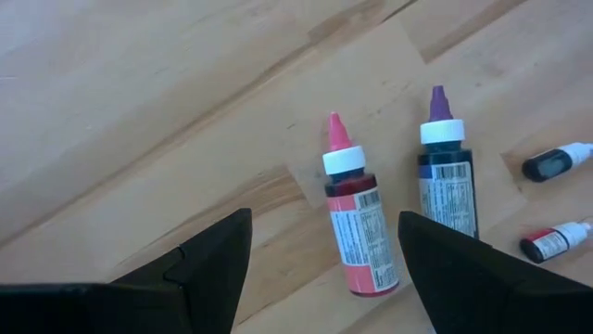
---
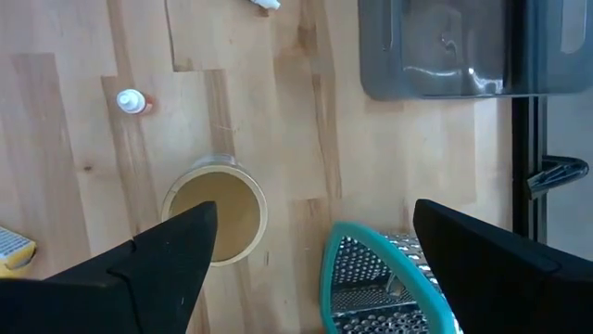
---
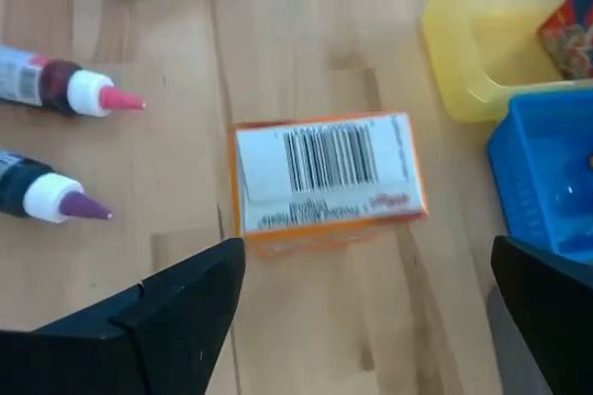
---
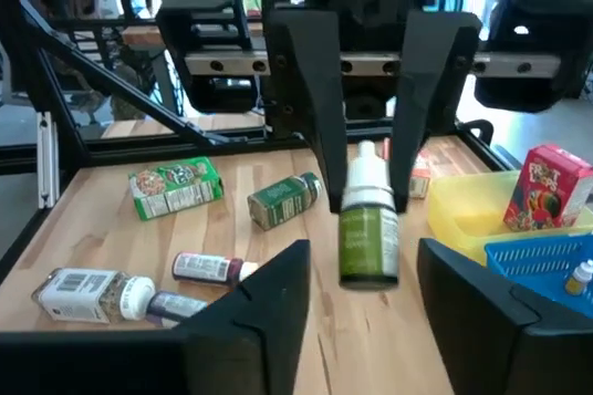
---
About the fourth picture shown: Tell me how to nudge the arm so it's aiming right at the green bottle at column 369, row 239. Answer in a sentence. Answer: The move is 0.1 inches left and 0.4 inches up.
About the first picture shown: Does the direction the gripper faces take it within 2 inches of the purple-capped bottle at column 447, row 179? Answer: No.
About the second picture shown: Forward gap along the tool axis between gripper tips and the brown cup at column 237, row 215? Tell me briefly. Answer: 2.2 inches from the fingertips.
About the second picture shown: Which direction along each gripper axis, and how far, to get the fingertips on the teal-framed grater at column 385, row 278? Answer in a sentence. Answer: I'd say 3.0 inches right, 5.7 inches down and 5.3 inches forward.
